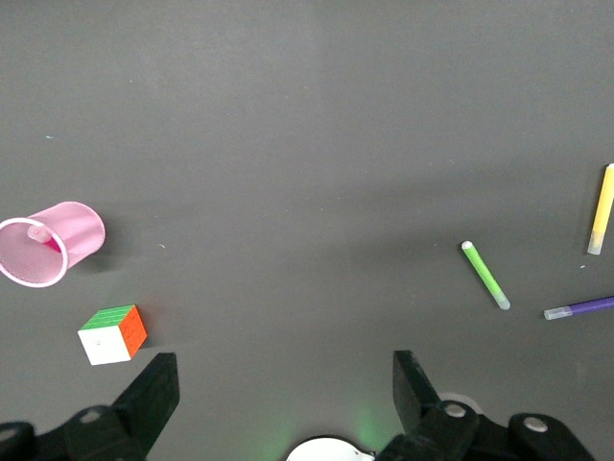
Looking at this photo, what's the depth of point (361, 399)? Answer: Point (361, 399) sits about 637 millimetres away.
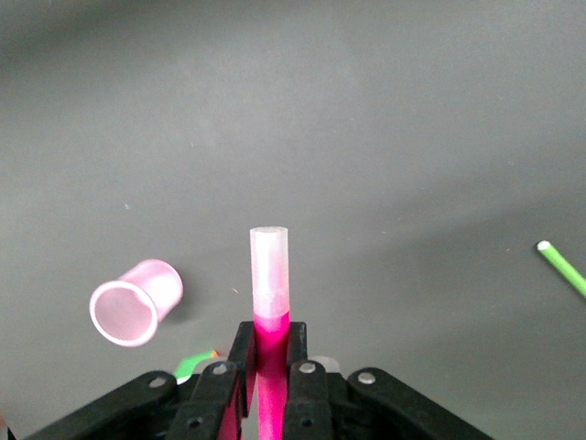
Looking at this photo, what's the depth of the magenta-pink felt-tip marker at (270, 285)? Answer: The magenta-pink felt-tip marker at (270, 285) sits about 147 millimetres away.
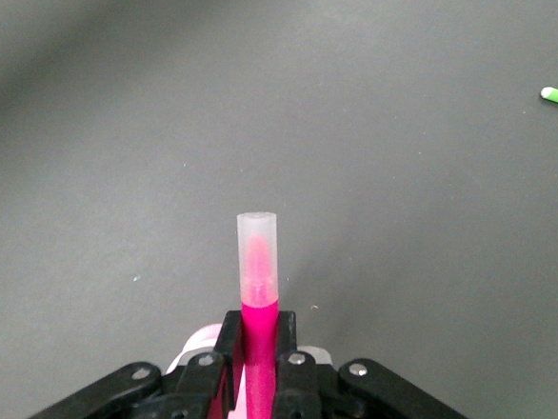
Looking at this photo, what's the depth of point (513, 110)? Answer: Point (513, 110) sits about 505 millimetres away.
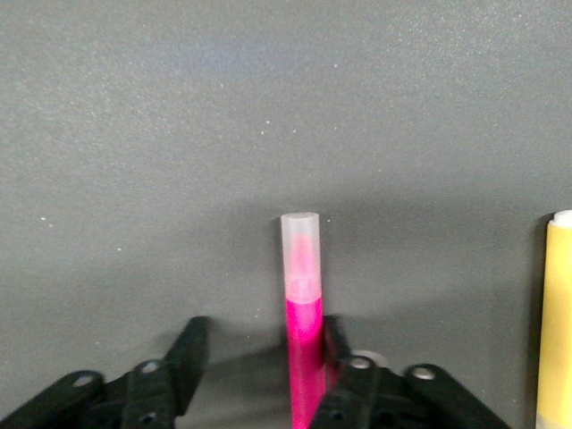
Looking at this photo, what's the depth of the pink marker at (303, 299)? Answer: The pink marker at (303, 299) sits about 143 millimetres away.
